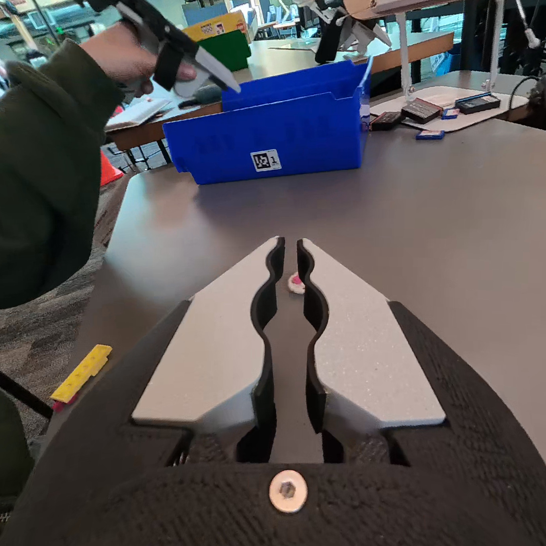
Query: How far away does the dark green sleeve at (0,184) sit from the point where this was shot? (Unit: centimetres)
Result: 33.3 cm
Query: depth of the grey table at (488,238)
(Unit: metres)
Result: 0.265 m
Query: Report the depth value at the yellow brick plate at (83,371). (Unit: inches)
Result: 10.4 in
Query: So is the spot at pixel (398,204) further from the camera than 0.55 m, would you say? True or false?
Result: false
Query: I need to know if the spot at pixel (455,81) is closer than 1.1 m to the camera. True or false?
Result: true
